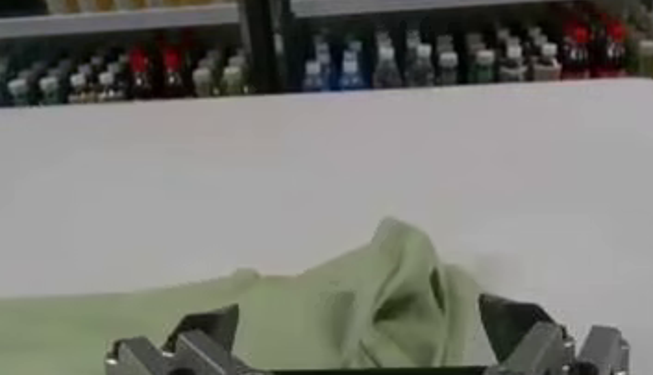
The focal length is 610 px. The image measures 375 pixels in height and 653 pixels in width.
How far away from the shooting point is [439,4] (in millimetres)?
1248

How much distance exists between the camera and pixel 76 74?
148.2 centimetres

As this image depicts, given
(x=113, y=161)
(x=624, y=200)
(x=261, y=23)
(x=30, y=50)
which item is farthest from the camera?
(x=30, y=50)

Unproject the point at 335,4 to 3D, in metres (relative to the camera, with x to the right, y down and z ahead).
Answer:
(0.020, -0.377, 1.256)

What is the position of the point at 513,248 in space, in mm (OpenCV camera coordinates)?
(118, 38, 382)

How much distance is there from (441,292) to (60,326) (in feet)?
0.704

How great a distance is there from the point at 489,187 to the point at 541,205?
41 mm

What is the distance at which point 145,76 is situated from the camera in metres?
1.381

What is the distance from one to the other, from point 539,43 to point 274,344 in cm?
120.9

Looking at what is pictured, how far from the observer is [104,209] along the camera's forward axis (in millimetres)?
465

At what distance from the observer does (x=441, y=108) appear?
567 mm

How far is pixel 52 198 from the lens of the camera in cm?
48.6

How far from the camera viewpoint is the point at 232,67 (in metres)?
1.372

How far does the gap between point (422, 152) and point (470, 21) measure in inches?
43.08

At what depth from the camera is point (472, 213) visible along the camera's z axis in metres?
0.418

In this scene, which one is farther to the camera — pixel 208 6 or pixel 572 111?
pixel 208 6

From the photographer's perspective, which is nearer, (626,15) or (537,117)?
(537,117)

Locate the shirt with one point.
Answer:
[378,279]
